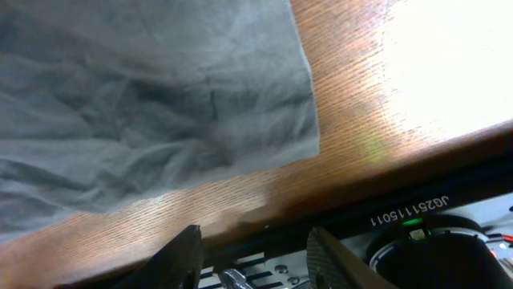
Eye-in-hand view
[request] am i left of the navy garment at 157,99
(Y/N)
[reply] N
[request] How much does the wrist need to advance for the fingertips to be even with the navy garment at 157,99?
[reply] approx. 58 millimetres
